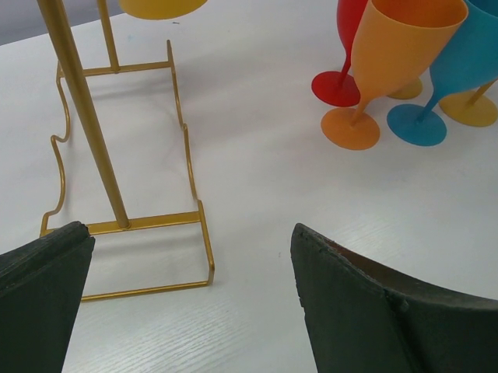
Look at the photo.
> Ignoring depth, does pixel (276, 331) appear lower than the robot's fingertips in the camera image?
yes
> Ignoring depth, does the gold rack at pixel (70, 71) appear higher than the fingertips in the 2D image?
yes
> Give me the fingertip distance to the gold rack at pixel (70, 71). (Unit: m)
approximately 0.101 meters
